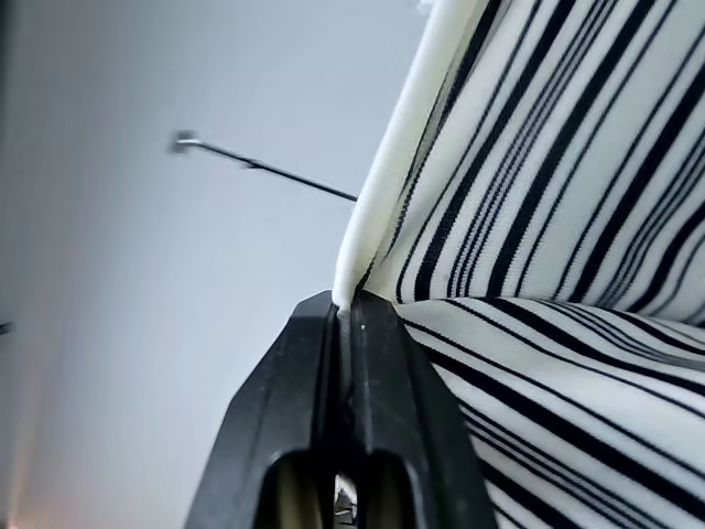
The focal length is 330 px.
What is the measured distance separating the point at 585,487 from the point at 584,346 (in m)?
0.04

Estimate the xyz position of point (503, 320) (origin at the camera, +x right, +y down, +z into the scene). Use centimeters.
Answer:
(4.8, 1.2, 10.7)

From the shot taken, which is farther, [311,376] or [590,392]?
[590,392]

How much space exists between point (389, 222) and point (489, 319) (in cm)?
5.2

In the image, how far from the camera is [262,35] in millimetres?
890

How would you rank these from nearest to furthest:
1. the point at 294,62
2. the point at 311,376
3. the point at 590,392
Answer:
the point at 311,376
the point at 590,392
the point at 294,62

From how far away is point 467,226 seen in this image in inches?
4.19

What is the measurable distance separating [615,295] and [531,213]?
5.6 cm

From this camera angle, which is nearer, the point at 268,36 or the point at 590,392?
the point at 590,392

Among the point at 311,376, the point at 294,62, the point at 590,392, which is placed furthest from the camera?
the point at 294,62

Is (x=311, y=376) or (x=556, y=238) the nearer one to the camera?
(x=311, y=376)

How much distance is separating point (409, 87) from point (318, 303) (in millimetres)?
51

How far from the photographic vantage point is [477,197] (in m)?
0.10

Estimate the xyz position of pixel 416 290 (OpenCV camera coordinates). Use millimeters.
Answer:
(20, 3, 107)

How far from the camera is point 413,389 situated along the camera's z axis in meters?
0.06

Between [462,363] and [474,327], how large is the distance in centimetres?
1.3

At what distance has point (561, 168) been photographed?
0.10 m

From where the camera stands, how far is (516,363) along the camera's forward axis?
9.7cm

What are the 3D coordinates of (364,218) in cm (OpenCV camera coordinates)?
(0.2, -1.5, 7.7)

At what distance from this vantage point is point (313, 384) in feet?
0.20

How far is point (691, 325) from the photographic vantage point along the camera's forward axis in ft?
0.42

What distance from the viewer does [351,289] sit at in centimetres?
7.9

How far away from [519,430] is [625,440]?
2.3 cm
